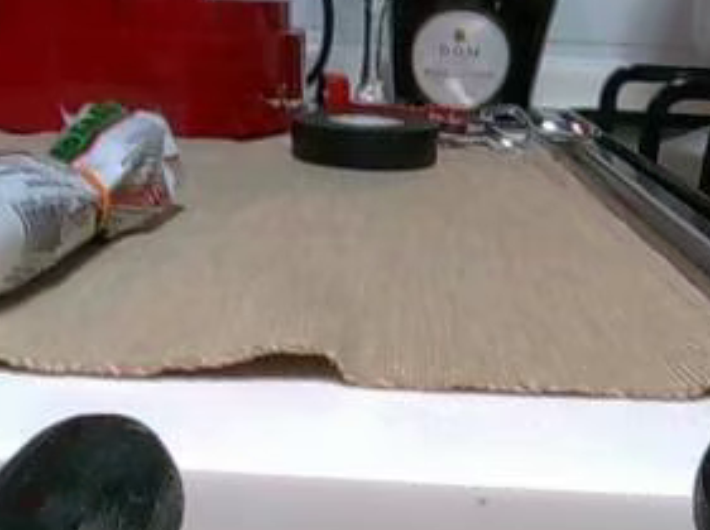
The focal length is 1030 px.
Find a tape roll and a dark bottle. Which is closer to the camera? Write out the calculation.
Tape roll: pixel (332, 140), depth ≈ 47.1 cm
Dark bottle: pixel (473, 8), depth ≈ 58.7 cm
Comparison: 47.1 < 58.7
Closer: tape roll
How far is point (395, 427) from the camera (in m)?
0.20
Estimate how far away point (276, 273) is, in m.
0.29
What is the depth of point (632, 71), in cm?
55.9
